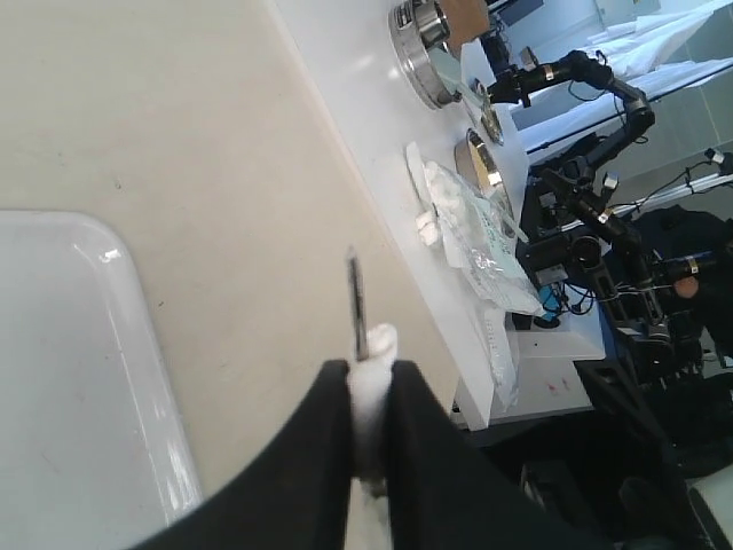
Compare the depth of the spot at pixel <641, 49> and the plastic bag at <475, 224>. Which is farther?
The spot at pixel <641, 49>.
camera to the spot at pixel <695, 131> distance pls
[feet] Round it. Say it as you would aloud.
Fifteen feet.
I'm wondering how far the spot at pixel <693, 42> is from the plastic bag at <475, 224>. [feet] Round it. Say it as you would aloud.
Twelve feet.
